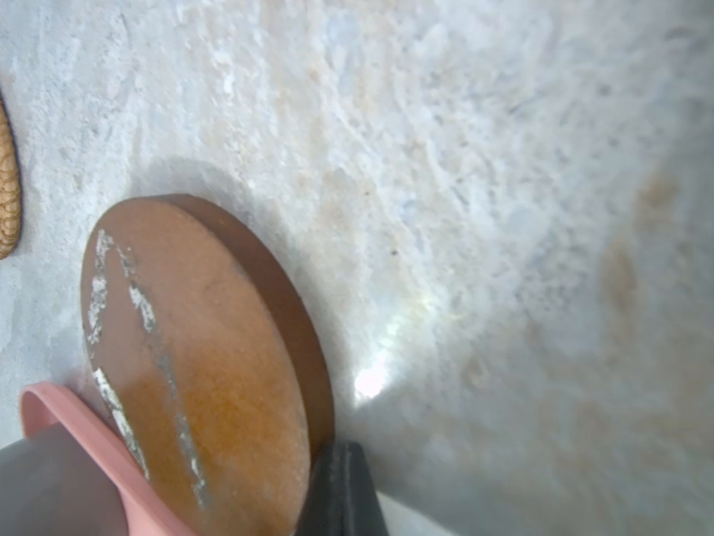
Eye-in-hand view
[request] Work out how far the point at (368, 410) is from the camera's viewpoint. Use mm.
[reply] approximately 91 millimeters
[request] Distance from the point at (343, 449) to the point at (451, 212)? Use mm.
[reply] approximately 63 millimeters
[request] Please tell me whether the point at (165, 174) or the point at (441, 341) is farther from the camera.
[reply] the point at (165, 174)
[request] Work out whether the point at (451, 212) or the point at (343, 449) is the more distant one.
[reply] the point at (343, 449)
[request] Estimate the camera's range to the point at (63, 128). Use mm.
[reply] approximately 135 millimeters
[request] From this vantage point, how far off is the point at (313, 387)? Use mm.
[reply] approximately 89 millimeters
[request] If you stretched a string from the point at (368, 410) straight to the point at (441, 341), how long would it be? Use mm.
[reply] approximately 27 millimeters
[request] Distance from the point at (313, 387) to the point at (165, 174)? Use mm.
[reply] approximately 76 millimeters
